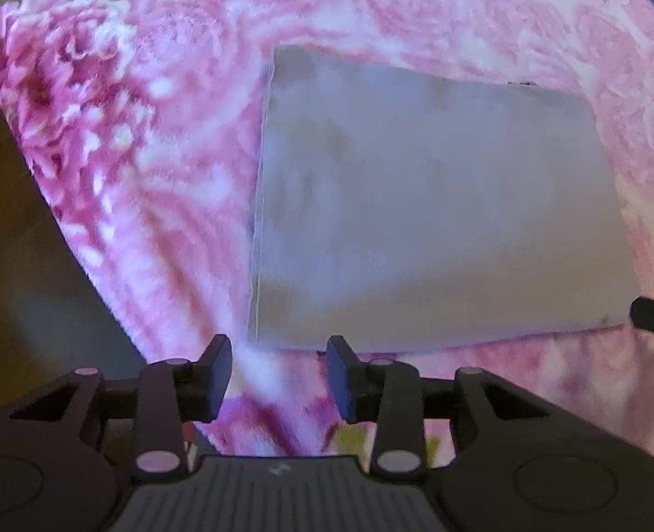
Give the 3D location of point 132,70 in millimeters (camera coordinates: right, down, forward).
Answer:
(-131, -133, 237)

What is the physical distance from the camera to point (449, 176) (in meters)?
0.251

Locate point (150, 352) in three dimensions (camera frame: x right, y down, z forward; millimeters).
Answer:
(-96, 49, 210)

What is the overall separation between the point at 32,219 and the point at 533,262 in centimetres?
93.6

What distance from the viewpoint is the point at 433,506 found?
0.053 m

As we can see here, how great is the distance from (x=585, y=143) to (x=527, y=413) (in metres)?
0.299

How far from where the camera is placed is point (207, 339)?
211mm

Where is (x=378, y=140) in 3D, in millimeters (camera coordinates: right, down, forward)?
(34, -78, 251)

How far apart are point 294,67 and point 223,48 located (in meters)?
0.053

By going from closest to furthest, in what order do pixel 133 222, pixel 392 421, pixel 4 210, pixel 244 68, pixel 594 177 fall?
pixel 392 421 → pixel 133 222 → pixel 244 68 → pixel 594 177 → pixel 4 210

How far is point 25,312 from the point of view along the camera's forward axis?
0.716m

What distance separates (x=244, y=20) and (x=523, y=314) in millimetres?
280

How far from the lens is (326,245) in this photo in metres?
0.232

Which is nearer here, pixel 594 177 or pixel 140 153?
pixel 140 153

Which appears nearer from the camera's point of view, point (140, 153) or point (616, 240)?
point (140, 153)

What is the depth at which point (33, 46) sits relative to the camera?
0.759ft

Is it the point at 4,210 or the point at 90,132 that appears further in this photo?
the point at 4,210

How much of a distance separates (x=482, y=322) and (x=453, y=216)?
0.217 feet

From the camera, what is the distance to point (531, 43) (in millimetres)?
309

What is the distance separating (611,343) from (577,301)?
47 mm

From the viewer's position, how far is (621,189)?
28.2cm

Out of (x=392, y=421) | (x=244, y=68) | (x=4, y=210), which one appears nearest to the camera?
(x=392, y=421)

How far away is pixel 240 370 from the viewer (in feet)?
0.698
